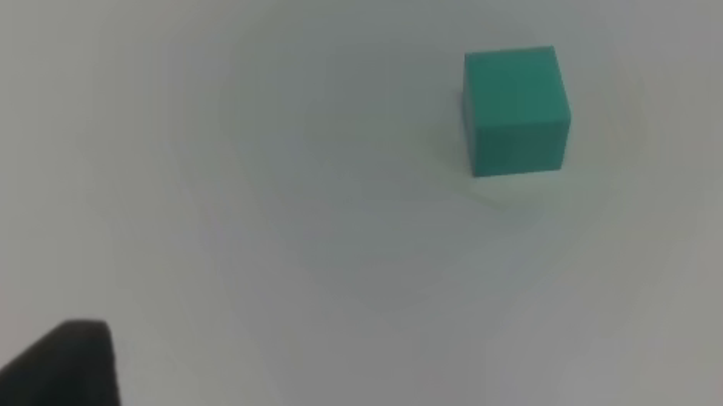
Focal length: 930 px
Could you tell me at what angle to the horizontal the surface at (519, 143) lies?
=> about 88°
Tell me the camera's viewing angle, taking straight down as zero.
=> about 30°
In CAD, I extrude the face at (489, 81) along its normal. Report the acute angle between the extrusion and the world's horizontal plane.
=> about 87°
